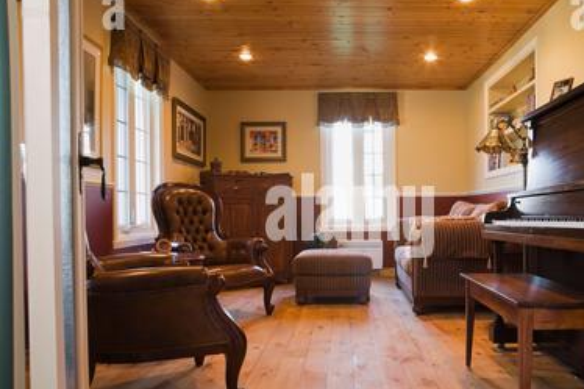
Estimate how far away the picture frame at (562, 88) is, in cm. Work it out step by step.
Edge pixels: (550, 92), (574, 82)
Actual span ≈ 20.2 cm
Span in pixels = sqrt((574 - 550)^2 + (92 - 82)^2) = 26 px
Focal length ≈ 430 px
Depth = focal length * actual span / span in pixels = 430 * 20.2 / 26 = 334.1 cm
